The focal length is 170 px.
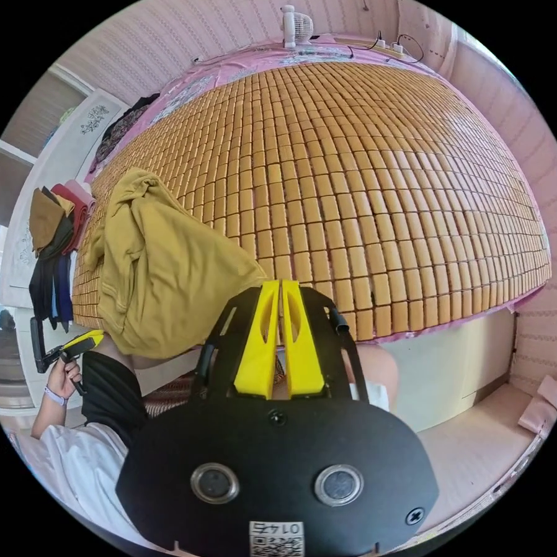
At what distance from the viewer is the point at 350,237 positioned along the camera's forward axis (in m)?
0.20

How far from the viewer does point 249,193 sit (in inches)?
9.33

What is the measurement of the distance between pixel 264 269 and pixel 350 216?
0.13 metres

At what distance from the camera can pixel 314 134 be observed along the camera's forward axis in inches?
8.93

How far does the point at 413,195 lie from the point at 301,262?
7.39 inches

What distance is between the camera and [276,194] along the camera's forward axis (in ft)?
0.75

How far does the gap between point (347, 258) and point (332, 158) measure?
15.4 cm

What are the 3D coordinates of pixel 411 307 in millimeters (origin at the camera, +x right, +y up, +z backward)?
(158, -34, -170)

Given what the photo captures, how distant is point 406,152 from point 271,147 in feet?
0.72

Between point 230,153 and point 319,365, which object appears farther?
point 230,153

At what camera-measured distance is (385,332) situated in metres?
0.18

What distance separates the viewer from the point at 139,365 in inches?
15.25

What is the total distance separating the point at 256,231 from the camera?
0.749ft

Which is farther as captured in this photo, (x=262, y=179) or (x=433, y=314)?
(x=262, y=179)

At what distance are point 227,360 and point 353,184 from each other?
244 mm

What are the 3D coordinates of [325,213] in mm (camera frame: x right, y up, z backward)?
(59, 83, -208)

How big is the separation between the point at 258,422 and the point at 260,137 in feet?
1.19

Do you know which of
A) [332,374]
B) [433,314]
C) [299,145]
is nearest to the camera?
[332,374]

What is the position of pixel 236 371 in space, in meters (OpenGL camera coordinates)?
(-0.017, -0.037, -0.062)

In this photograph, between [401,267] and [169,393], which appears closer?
[401,267]

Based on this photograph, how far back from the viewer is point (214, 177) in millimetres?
259

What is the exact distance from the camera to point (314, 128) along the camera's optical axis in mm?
231

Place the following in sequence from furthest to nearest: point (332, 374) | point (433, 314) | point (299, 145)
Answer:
1. point (299, 145)
2. point (433, 314)
3. point (332, 374)
